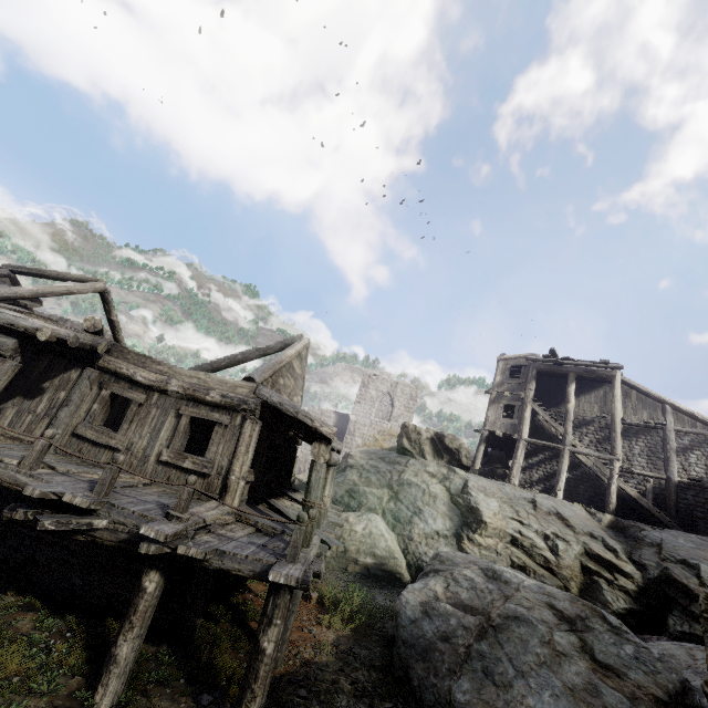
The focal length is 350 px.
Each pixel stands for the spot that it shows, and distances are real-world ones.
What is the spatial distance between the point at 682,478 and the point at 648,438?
2419mm

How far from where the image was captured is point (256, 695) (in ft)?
17.5

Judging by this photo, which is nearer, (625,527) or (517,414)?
(625,527)

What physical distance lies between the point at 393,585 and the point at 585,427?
16.1 m

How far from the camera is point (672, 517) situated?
18.6 m

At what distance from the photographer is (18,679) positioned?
546 centimetres

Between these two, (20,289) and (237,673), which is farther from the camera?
(20,289)

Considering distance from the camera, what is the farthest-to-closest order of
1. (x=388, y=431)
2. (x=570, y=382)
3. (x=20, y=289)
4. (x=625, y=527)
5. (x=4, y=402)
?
(x=388, y=431) → (x=570, y=382) → (x=625, y=527) → (x=20, y=289) → (x=4, y=402)

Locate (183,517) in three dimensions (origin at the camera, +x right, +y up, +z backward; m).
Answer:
(-3.09, -2.95, -6.39)

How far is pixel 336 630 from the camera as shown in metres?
9.66

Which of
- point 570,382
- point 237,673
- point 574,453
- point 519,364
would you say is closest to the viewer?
point 237,673

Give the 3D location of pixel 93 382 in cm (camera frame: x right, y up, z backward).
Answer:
(-704, -76, -956)

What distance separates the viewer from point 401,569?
1471 centimetres

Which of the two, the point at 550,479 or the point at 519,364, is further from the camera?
the point at 519,364

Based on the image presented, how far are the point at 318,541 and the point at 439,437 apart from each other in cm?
1348

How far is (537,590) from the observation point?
805cm

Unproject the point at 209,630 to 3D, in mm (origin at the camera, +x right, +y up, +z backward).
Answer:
(-3304, -6317, -8102)

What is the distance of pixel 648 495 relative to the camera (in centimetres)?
1794

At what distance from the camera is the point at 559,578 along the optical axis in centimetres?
1417

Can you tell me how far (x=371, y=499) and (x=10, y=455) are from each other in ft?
49.8

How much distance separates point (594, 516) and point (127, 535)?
19716mm

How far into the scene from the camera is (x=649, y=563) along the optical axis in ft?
46.4

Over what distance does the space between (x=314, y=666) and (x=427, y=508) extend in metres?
10.2
